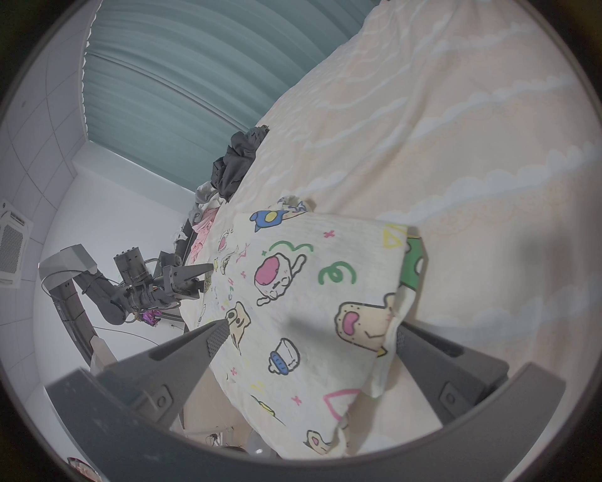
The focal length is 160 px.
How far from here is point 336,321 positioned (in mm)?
87

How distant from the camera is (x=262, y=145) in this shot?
1.790ft

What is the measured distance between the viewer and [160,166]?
1.797m

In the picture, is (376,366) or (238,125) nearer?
(376,366)

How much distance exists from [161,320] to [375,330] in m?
3.053

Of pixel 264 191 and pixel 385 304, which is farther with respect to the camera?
pixel 264 191

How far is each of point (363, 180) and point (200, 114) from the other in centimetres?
194.8

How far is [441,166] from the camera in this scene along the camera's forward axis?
0.086 metres

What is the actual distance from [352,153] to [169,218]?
9.404ft

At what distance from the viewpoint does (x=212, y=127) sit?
137.5 cm

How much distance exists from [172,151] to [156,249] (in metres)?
1.445

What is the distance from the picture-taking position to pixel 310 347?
90 millimetres

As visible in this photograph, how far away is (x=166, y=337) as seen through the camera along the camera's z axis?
1833 millimetres

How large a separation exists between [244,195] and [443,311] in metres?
0.464

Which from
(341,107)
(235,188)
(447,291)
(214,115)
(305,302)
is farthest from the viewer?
(214,115)

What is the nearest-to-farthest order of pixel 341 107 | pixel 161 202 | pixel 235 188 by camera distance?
pixel 341 107, pixel 235 188, pixel 161 202

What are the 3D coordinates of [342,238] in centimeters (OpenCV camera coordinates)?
(2.7, -0.2, 10.4)

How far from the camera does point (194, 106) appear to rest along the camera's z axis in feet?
3.662

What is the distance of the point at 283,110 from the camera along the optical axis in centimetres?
59.0

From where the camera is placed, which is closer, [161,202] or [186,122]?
[186,122]

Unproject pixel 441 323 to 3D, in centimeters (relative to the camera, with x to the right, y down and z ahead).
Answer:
(7.4, 4.3, 6.2)

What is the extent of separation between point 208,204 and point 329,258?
782mm

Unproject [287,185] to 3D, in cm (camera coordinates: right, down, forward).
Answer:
(-2.0, -8.8, 24.7)
